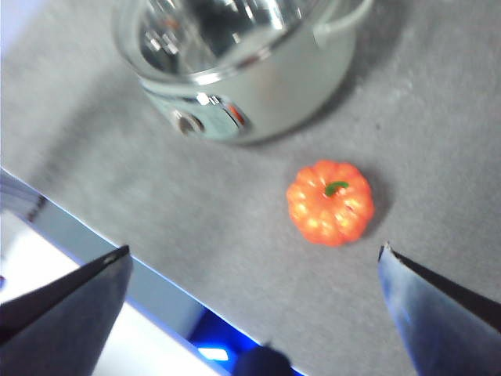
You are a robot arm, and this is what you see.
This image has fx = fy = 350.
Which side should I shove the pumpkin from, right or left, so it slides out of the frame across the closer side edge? left
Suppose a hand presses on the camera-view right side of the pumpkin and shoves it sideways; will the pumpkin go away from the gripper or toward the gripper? toward the gripper
